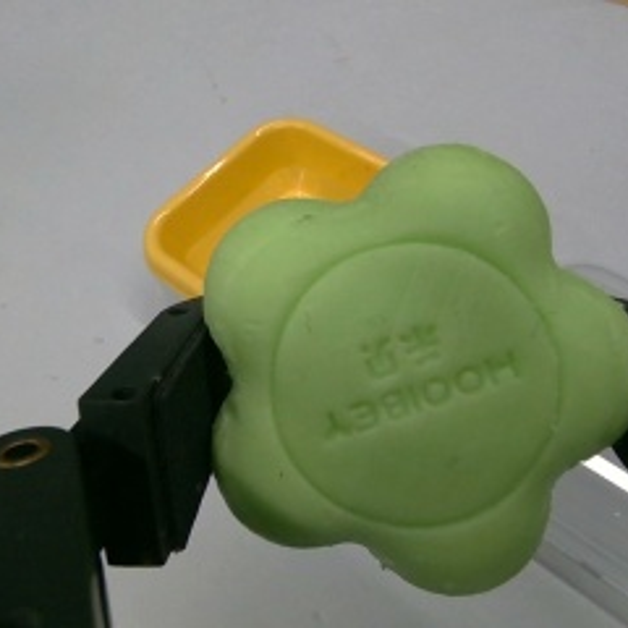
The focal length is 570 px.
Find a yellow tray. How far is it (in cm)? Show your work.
Pixel: (291, 160)
Edges: (147, 262), (342, 139)
Size in pixels = √((342 − 147)² + (262 − 139)²) = 231 px
True size ≈ 9.3 cm
Depth = focal length × true size / size in pixels = 570 × 9.3 / 231 = 22.9 cm
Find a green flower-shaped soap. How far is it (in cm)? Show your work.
Pixel: (435, 359)
Edges: (276, 202), (531, 554)
Size in pixels = √((531 − 276)² + (554 − 202)²) = 435 px
True size ≈ 5.9 cm
Depth = focal length × true size / size in pixels = 570 × 5.9 / 435 = 7.7 cm
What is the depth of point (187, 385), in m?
0.075
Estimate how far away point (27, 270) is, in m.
0.261
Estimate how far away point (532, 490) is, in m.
0.075
